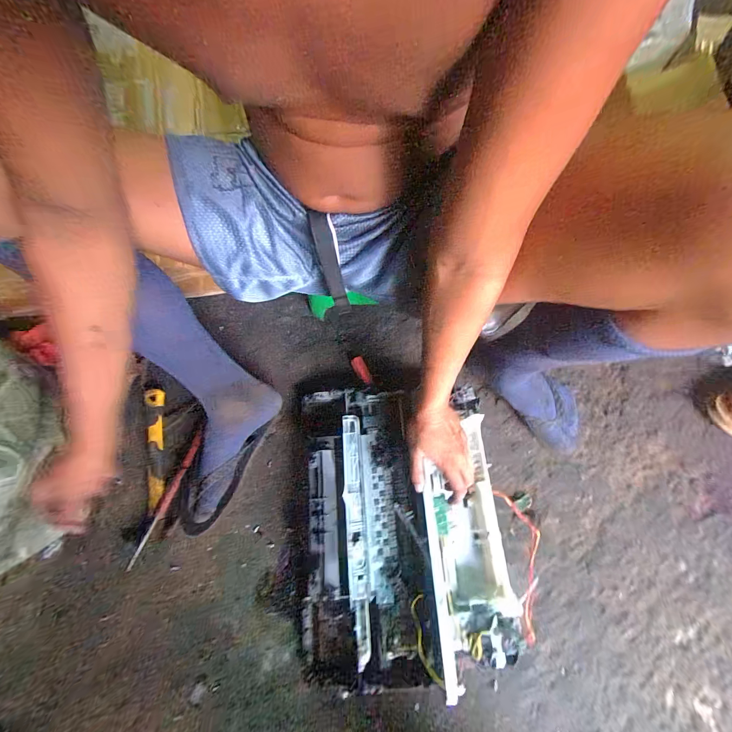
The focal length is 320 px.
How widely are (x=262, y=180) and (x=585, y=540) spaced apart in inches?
29.62

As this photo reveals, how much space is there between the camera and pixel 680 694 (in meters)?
0.466

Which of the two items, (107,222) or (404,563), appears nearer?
(107,222)

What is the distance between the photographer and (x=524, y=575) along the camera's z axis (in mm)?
514

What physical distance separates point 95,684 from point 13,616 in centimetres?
18.8

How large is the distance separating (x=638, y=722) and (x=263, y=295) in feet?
2.788

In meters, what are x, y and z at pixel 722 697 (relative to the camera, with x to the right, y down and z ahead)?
(0.521, 0.484, 0.462)

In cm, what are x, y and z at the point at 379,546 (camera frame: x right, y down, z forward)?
(2.1, 28.5, 50.1)

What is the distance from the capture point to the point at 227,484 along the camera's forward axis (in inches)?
21.40

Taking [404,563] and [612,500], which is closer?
[404,563]

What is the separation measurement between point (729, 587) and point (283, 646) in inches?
28.24

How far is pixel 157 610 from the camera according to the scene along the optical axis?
0.524 m

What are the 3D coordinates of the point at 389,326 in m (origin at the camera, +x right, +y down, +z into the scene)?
(0.050, -0.083, 0.670)

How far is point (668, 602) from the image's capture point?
50.7 cm

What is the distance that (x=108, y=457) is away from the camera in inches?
15.50

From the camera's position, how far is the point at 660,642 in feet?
1.604

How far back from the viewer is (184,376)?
513mm

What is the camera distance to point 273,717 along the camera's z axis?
0.467 metres

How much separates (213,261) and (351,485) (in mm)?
400

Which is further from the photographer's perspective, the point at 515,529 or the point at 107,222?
the point at 515,529

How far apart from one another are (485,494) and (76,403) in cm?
56.4
